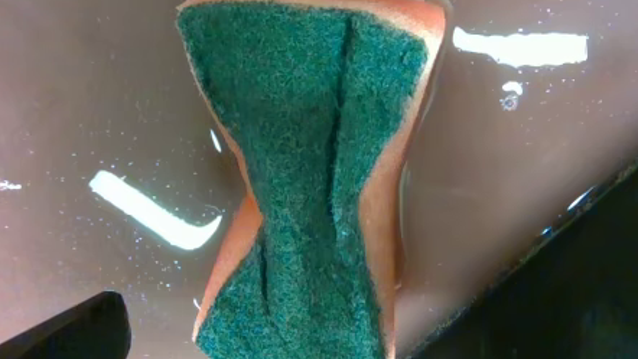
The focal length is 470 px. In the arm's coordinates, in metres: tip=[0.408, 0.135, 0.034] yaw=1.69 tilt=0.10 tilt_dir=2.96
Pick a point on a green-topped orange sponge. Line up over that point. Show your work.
Green-topped orange sponge: pixel (305, 182)
Spot straight below the gripper: (351, 283)
Offset right in the picture ≈ -0.010 m
Offset up in the picture ≈ 0.025 m
Picture right, in the arm's axes = (cos(yaw), sin(yaw)) = (cos(1.69), sin(1.69)) = (-0.119, 0.993)
Picture up, in the arm's axes = (-sin(yaw), cos(yaw)) = (-0.993, -0.119)
Move = offset right * picture right + offset up * picture up = -0.010 * (-0.119, 0.993) + 0.025 * (-0.993, -0.119) = (-0.024, -0.013) m
New position = tip + move = (0.408, 0.135) + (-0.024, -0.013) = (0.384, 0.122) m
Length of the move = sqrt((-0.024)^2 + (-0.013)^2) = 0.027 m
Lined up before moving (within 0.02 m)? 0.027 >= 0.02, so no
